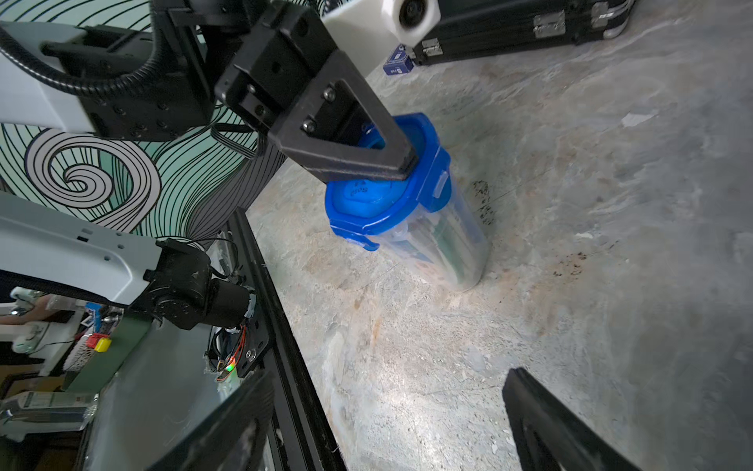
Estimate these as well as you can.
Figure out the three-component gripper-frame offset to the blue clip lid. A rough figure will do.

left 1 centimeter, up 3 centimeters, forward 9 centimeters

